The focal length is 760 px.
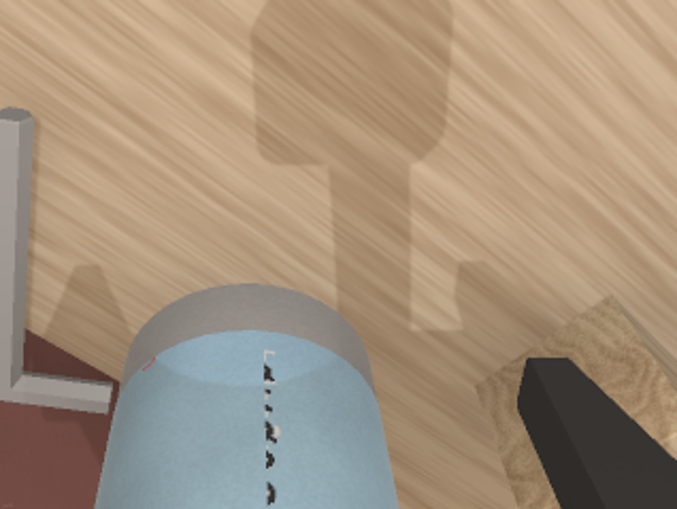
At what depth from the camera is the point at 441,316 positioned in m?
0.167

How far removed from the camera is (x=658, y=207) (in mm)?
156

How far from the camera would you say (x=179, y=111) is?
0.134 meters

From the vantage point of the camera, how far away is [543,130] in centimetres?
14.4

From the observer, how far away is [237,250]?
0.498 ft
